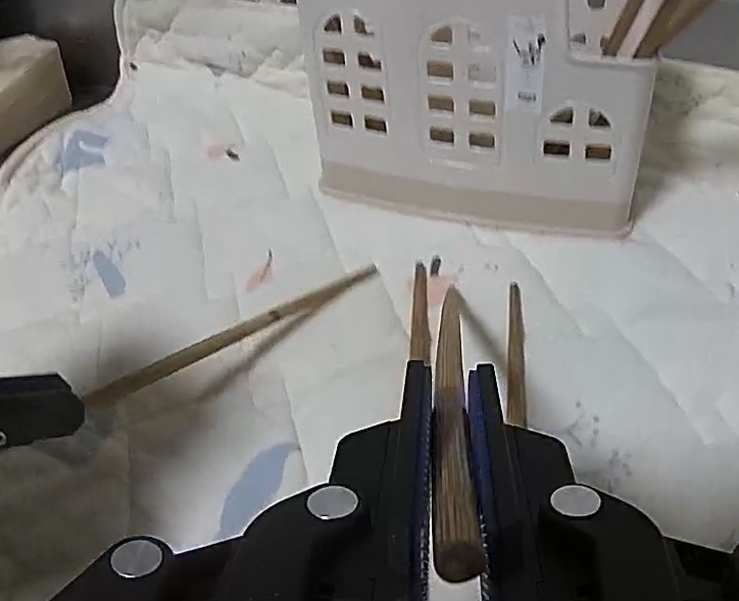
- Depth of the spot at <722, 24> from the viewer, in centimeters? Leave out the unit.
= 33.3
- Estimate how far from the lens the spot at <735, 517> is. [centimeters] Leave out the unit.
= 20.3
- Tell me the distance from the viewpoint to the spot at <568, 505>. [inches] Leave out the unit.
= 3.0
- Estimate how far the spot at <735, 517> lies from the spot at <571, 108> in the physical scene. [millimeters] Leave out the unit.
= 207
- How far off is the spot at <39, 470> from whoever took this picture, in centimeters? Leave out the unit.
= 25.1
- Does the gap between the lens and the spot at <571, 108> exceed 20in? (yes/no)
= No.
